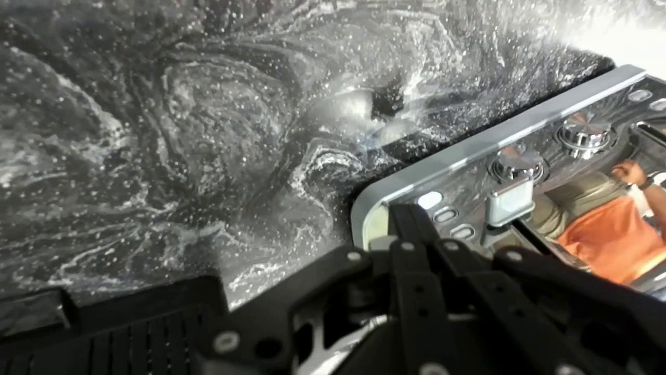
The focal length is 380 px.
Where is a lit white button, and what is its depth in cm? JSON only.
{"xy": [430, 200], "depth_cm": 25.2}
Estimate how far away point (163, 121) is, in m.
0.20
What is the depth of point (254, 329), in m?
0.09
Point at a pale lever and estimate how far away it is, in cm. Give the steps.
Location: (512, 202)
Endpoints: (485, 214), (533, 190)
Size in the image = √((533 − 485)² + (214 − 190)²) = 54 px
Real size ≈ 3.1 cm
Depth = focal length × real size / size in the image = 380 × 3.1 / 54 = 21.8 cm
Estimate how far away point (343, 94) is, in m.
0.23
